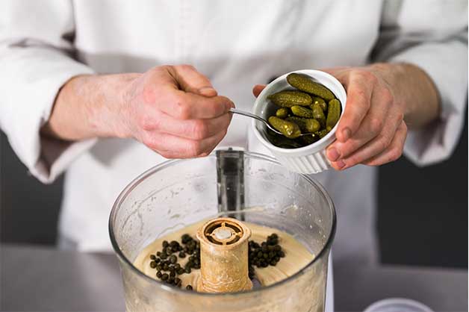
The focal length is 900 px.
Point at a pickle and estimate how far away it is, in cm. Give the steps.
Pixel: (309, 86)
Edge pixels: (287, 76), (334, 98)
Span in pixels = √((334 − 287)² + (98 − 76)²) = 52 px
True span ≈ 4.7 cm
Distance = focal length × true span / span in pixels = 900 × 4.7 / 52 = 81.3 cm
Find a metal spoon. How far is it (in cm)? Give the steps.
Pixel: (261, 120)
Edge pixels: (230, 108), (310, 134)
Span in pixels = √((310 − 230)² + (134 − 108)²) = 84 px
True span ≈ 7.4 cm
Distance = focal length × true span / span in pixels = 900 × 7.4 / 84 = 79.3 cm
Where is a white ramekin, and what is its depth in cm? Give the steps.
Pixel: (310, 151)
Edge pixels: (298, 70), (299, 172)
Span in pixels = √((299 − 298)² + (172 − 70)²) = 102 px
True span ≈ 9.0 cm
Distance = focal length × true span / span in pixels = 900 × 9.0 / 102 = 79.4 cm
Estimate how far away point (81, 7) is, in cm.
104.7
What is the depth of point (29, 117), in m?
1.014
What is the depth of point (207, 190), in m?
0.869
